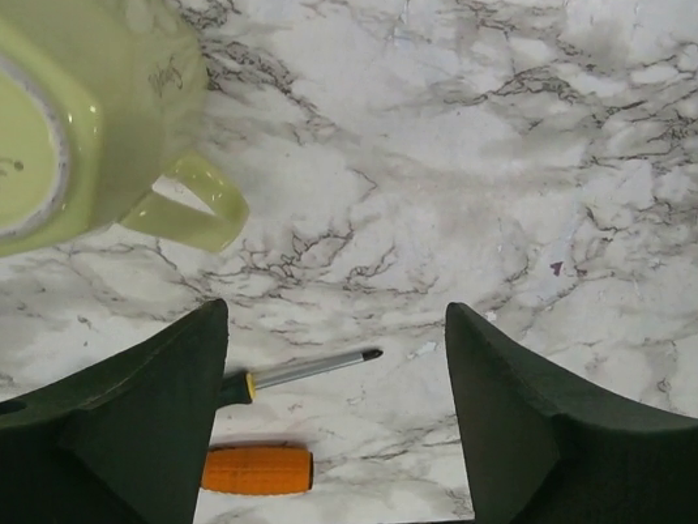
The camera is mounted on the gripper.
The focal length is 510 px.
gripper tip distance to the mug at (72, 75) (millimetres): 89
